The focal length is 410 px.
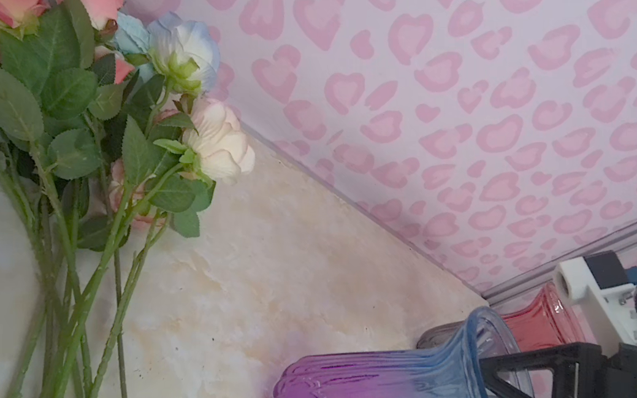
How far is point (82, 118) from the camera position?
356 mm

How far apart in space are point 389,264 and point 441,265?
25.0cm

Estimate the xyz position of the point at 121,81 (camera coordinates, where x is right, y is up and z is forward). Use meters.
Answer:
(-0.176, 0.097, 0.384)

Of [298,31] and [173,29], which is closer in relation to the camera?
[173,29]

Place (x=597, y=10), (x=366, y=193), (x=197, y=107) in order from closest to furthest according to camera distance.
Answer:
(x=197, y=107) → (x=597, y=10) → (x=366, y=193)

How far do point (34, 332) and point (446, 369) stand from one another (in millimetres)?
305

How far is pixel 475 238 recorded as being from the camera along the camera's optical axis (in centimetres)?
84.3

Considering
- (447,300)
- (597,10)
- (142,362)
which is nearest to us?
(142,362)

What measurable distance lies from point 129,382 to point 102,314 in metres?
0.057

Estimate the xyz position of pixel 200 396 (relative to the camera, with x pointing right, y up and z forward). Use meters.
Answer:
(-0.104, -0.165, 0.358)

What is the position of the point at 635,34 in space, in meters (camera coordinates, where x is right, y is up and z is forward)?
(0.427, 0.205, 0.556)

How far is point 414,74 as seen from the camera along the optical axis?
58.6 centimetres

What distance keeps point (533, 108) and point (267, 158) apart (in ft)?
1.349

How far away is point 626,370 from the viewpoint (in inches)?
10.40

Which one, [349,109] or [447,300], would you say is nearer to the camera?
[349,109]

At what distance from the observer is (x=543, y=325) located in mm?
509

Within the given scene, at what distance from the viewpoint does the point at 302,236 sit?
1.869 ft

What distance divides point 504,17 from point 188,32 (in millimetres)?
390

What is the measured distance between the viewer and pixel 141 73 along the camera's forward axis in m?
0.451

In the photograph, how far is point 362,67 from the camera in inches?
22.78

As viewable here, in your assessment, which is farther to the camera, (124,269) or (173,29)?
(173,29)

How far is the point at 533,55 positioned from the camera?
57.2cm

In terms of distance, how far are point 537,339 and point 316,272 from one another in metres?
0.301
